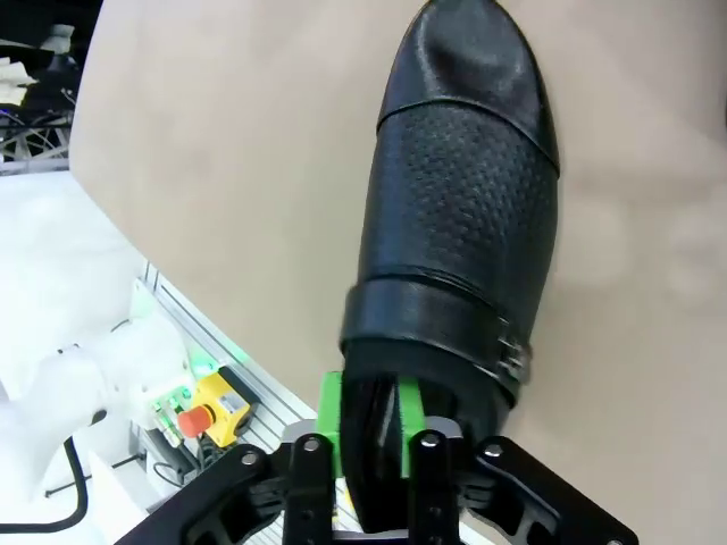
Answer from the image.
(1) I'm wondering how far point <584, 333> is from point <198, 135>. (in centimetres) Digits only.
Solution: 32.1
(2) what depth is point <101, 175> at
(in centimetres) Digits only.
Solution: 41.7
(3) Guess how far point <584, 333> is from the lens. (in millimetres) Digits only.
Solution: 200
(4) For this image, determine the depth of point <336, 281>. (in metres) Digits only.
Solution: 0.273
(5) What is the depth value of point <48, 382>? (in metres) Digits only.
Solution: 0.417
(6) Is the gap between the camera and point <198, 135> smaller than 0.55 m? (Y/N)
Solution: Y
